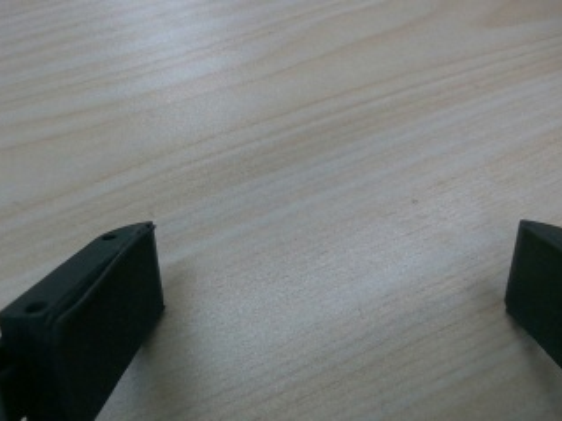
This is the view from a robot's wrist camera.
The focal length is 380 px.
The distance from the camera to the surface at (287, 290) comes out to 4.0in.
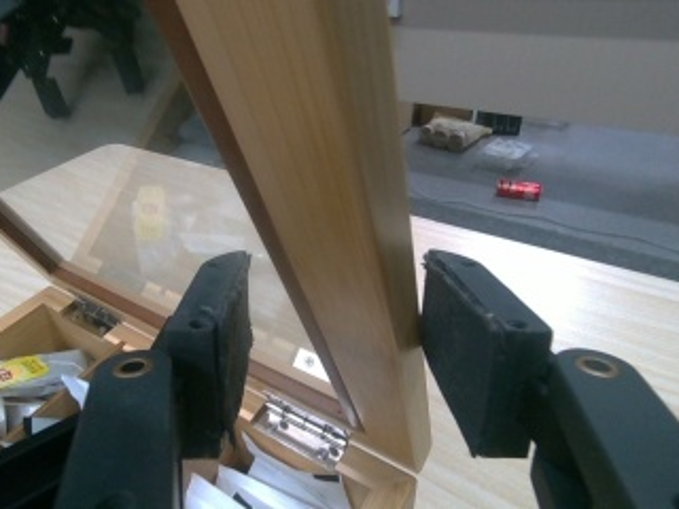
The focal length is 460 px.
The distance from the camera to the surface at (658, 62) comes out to 48.9in.
